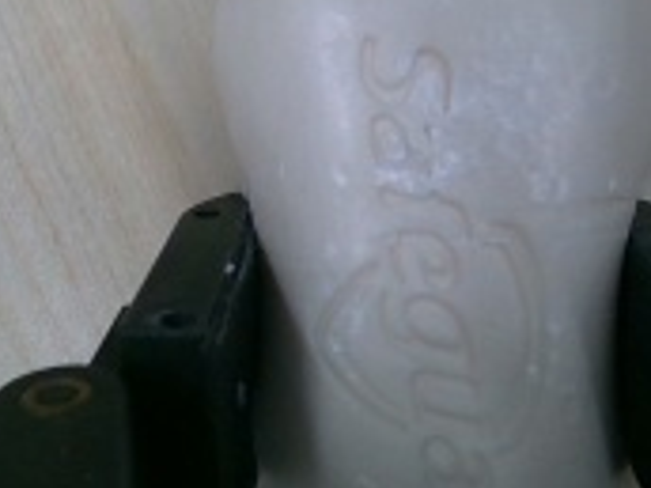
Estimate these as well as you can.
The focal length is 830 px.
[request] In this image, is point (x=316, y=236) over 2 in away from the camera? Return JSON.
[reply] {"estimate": true}
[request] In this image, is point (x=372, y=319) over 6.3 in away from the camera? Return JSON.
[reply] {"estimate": false}
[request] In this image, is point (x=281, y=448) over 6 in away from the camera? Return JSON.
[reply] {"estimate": false}
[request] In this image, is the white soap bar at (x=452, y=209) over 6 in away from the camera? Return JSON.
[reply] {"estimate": false}
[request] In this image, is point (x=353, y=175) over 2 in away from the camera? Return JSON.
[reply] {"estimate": true}
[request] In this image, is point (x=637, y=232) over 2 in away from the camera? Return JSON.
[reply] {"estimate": true}
